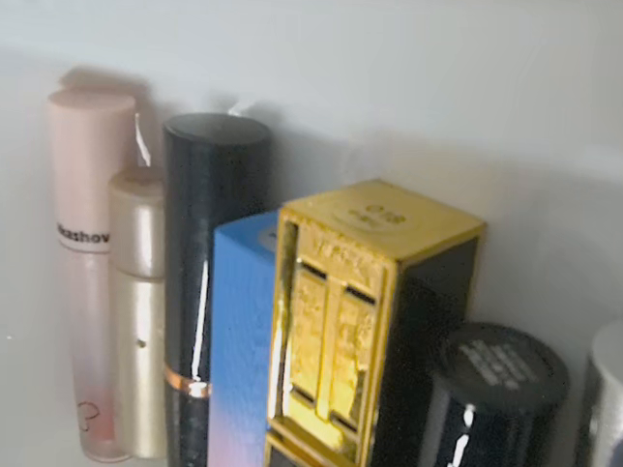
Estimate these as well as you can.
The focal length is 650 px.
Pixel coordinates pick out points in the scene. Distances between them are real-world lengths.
point-to-point distance pixel (469, 447)–pixel (400, 433) - 15 millimeters.
pixel (469, 447) vs pixel (78, 118) nearer - Pixel (469, 447).
pixel (1, 244)/pixel (268, 343) closer to camera - Pixel (268, 343).
line length pixel (1, 244) to pixel (268, 343) - 84 millimeters.
distance camera to pixel (524, 348) - 90 millimeters.
pixel (400, 433) depth estimate - 97 millimeters.
